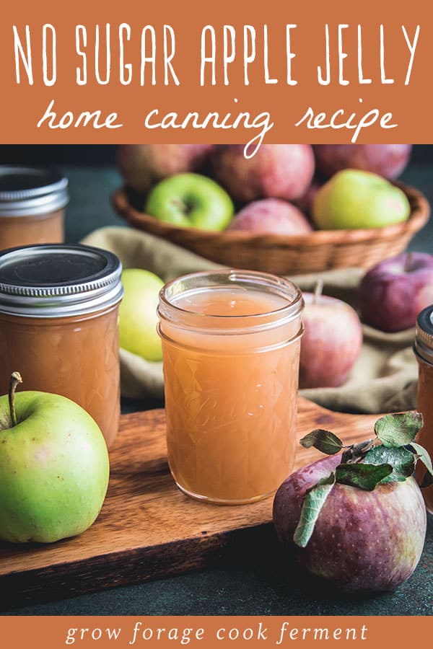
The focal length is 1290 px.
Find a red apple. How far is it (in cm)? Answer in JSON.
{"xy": [356, 528], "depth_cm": 56.0}
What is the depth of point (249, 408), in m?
0.615
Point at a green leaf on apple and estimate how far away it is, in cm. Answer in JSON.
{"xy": [312, 509], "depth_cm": 55.8}
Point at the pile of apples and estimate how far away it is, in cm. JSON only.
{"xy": [268, 185], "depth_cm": 91.6}
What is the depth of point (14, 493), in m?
0.579
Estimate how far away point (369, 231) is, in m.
0.863
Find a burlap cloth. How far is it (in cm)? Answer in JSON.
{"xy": [372, 365], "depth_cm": 80.9}
